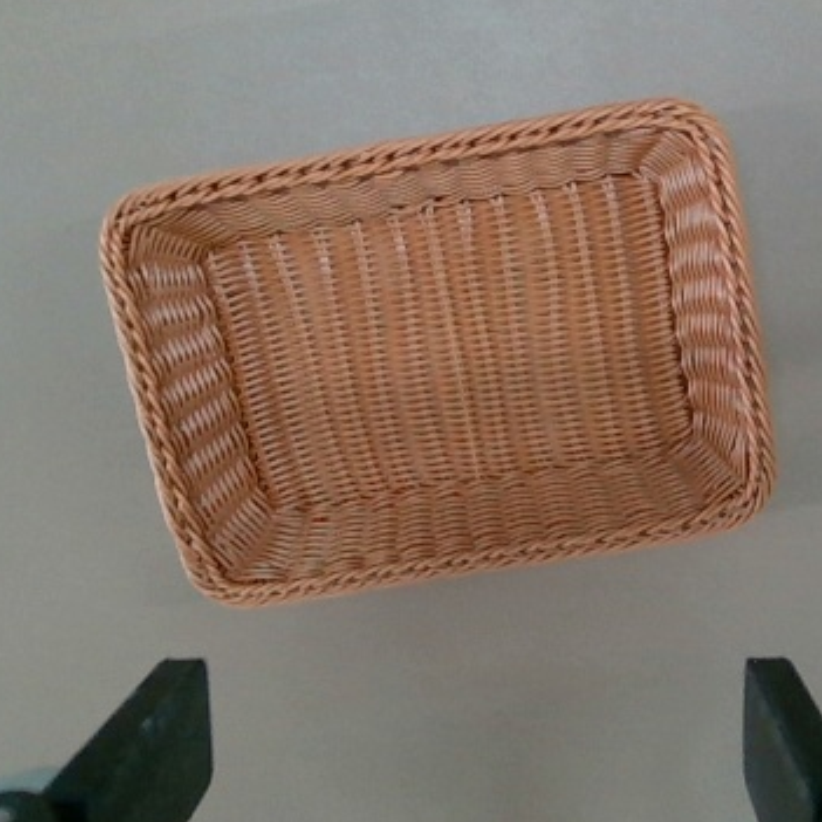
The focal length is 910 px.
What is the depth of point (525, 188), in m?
0.536
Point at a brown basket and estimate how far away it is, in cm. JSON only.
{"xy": [464, 350], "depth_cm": 55.4}
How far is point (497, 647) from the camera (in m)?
0.586
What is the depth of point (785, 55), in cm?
53.0
